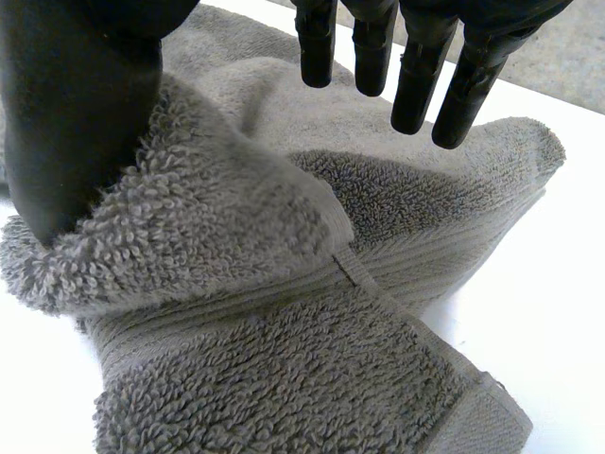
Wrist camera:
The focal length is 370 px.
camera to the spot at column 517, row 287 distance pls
29 cm
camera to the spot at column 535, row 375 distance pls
25 cm
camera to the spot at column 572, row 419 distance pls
23 cm
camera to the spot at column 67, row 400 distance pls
21 cm
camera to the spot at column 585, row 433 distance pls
23 cm
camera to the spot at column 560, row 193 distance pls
37 cm
